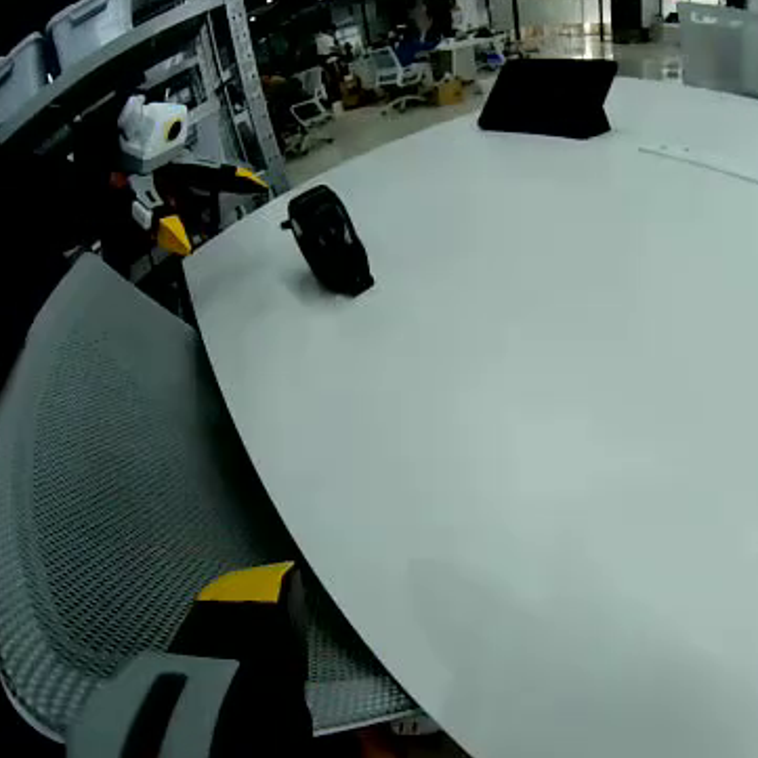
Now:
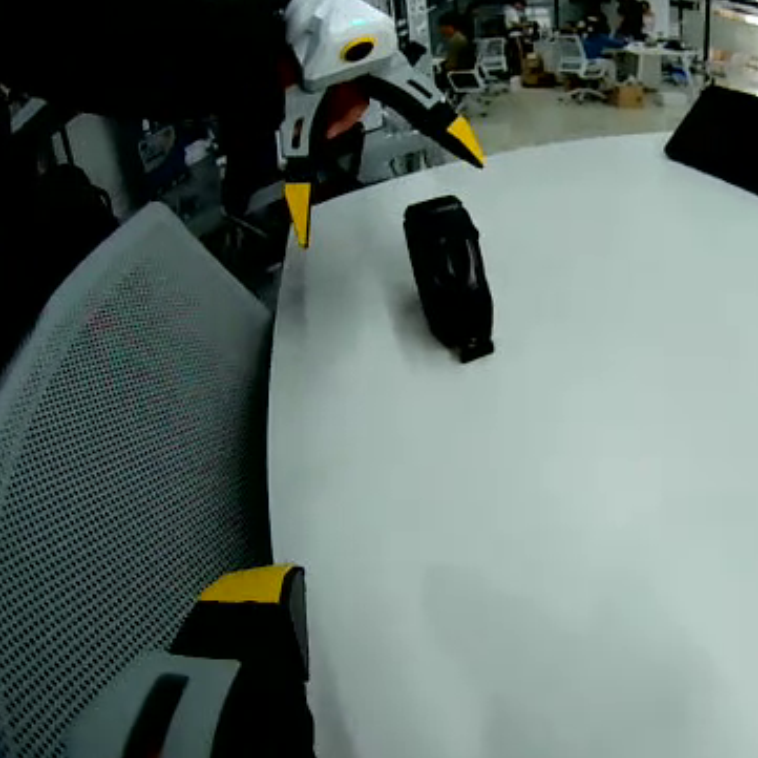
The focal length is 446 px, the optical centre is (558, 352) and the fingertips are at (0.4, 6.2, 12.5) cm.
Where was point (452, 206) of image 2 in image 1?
[321, 191]
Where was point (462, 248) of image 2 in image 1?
[336, 213]
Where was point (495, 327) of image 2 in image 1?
[373, 271]
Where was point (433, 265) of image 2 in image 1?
[316, 230]
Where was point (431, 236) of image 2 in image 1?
[309, 210]
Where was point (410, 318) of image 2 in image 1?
[305, 287]
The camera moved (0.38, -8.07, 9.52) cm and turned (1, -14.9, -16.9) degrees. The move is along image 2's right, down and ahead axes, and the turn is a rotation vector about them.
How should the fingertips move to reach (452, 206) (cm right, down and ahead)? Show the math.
Same point in image 1: (321, 191)
Lens distortion: too large to triangulate
Depth by eye ≈ 28.8 cm
Right of the camera ≈ -7.3 cm
Down from the camera ≈ -10.0 cm
Offset = (right, down, depth) − fingertips = (-7.3, -10.0, 28.8) − (0.4, 6.2, 12.5) = (-7.7, -16.2, 16.3) cm
Would the fingertips close on that exact spot? no
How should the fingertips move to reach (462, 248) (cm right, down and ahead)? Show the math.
Same point in image 1: (336, 213)
Lens distortion: too large to triangulate
Depth by eye ≈ 28.3 cm
Right of the camera ≈ -6.3 cm
Down from the camera ≈ -6.8 cm
Offset = (right, down, depth) − fingertips = (-6.3, -6.8, 28.3) − (0.4, 6.2, 12.5) = (-6.7, -13.0, 15.8) cm
Would the fingertips close on that exact spot? no
